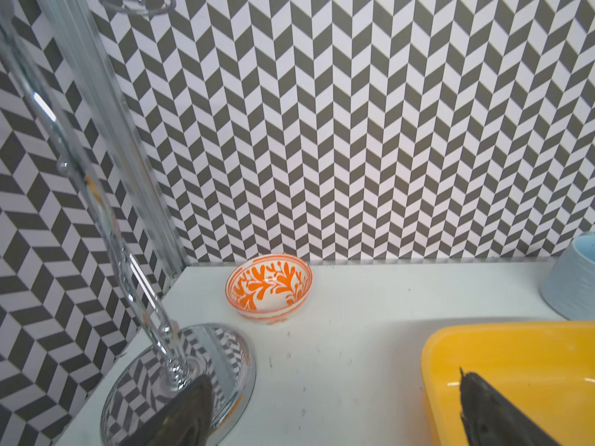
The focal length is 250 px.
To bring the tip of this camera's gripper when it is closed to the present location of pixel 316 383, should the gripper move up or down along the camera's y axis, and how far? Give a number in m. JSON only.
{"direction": "down", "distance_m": 0.114}

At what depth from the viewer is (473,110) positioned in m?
0.34

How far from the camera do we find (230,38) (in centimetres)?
33.8

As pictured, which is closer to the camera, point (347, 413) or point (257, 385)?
point (347, 413)

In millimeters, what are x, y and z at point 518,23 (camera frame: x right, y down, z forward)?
(273, -231, 296)

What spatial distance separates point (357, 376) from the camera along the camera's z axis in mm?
273

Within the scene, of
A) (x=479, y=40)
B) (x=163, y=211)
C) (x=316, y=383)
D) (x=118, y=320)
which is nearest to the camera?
(x=316, y=383)

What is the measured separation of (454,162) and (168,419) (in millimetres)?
443

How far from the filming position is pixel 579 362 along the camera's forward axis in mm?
222

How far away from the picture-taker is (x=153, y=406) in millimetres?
249

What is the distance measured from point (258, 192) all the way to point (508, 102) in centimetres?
39.1

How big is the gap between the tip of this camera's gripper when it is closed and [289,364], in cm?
23.1

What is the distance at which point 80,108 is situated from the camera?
35.4 centimetres

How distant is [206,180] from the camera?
1.419 feet

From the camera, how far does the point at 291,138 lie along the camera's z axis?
38.7cm

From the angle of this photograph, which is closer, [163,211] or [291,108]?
[291,108]

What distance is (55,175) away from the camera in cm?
32.1

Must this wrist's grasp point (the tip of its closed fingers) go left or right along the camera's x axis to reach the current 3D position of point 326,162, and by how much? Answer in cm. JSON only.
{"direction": "right", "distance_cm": 4.0}

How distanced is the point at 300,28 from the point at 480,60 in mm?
237

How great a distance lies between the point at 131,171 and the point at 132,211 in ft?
0.20

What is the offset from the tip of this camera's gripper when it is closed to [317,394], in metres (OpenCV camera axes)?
(0.014, 0.120, 0.170)

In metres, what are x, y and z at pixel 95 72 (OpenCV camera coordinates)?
(-0.257, -0.180, 0.351)

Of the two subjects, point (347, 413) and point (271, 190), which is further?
point (271, 190)

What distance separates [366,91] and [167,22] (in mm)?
266

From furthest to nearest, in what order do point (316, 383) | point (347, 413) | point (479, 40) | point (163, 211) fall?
point (163, 211) → point (479, 40) → point (316, 383) → point (347, 413)

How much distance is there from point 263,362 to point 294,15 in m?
0.40

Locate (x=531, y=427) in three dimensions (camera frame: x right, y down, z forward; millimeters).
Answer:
(57, 47, 54)
